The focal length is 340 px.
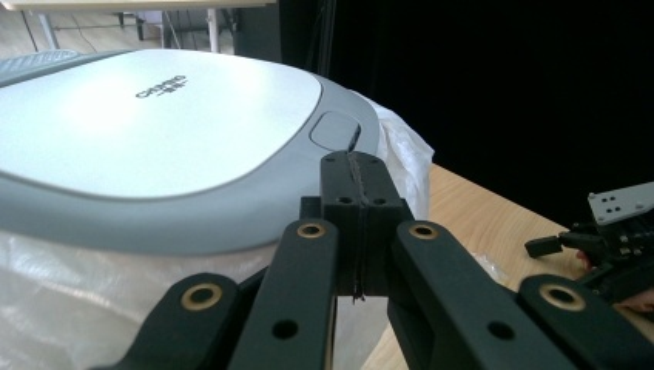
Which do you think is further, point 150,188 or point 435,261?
point 150,188

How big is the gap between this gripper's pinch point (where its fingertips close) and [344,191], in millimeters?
17

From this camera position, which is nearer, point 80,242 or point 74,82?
point 80,242

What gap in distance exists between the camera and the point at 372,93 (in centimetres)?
159.8

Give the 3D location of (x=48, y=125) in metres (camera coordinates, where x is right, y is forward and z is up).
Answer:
(-0.116, 0.138, 0.025)

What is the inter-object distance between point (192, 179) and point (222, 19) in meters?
2.438

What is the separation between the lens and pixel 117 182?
0.379ft

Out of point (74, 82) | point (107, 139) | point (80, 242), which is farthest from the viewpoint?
point (74, 82)

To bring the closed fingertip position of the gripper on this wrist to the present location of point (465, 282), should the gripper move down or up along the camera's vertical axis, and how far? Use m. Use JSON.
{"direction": "down", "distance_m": 0.022}

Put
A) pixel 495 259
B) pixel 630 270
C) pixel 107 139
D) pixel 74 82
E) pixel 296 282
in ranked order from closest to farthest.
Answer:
pixel 296 282 → pixel 107 139 → pixel 74 82 → pixel 630 270 → pixel 495 259

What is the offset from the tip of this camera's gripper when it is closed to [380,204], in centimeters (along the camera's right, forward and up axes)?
(0.9, -2.1, -1.0)

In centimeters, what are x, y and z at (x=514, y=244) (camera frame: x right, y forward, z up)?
(27.4, 48.7, -8.6)

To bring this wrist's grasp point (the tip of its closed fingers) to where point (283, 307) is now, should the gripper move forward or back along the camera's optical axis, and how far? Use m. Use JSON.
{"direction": "back", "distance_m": 0.052}

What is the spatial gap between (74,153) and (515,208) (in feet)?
1.969

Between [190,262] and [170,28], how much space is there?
9.547ft

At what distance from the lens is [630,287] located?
0.346 metres

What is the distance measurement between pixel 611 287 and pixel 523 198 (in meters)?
1.015

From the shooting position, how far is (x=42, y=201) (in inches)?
4.25

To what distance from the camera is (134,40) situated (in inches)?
113.27

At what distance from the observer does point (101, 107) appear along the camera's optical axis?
0.155 metres

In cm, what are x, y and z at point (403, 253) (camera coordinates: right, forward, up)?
(1.7, 7.3, -1.5)

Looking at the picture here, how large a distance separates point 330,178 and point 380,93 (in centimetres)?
154.6

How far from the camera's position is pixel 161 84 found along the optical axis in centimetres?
18.0

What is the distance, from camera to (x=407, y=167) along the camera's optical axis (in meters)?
0.192

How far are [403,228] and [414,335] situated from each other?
23mm

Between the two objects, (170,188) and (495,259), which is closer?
(170,188)

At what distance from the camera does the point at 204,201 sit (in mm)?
114
